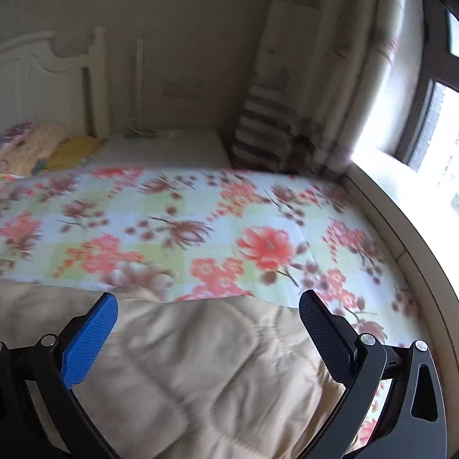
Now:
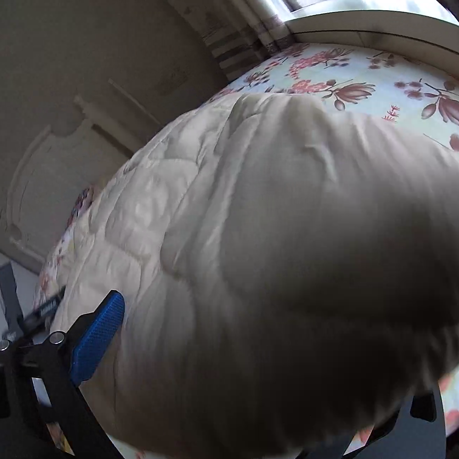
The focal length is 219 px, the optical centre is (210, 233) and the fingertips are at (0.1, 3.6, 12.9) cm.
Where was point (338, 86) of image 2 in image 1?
[364, 315]
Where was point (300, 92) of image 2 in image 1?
[333, 294]
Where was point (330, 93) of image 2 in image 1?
[356, 322]
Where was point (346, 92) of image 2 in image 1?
[367, 332]
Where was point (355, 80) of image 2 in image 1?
[378, 317]
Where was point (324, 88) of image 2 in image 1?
[353, 308]
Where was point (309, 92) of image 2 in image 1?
[341, 303]
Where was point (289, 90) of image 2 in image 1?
[324, 278]
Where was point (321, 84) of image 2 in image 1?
[352, 298]
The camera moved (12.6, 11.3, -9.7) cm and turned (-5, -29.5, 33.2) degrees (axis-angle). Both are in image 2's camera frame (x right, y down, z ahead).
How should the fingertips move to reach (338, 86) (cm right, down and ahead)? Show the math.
Match in image 1: (364, 315)
Lens distortion: too large to triangulate
Depth by eye ~ 17.1 cm
Right of the camera ~ 14.4 cm
Down from the camera ~ -16.5 cm
Offset = (right, down, depth) - fingertips = (14.4, -16.5, 17.1) - (0.1, 3.6, 12.9) = (14.3, -20.1, 4.2) cm
Between the fingers? no
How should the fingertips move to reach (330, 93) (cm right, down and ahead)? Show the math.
Match in image 1: (356, 322)
Lens distortion: too large to triangulate
Depth by eye ~ 17.5 cm
Right of the camera ~ 13.1 cm
Down from the camera ~ -15.2 cm
Offset = (right, down, depth) - fingertips = (13.1, -15.2, 17.5) - (0.1, 3.6, 12.9) = (13.0, -18.8, 4.6) cm
Between the fingers? no
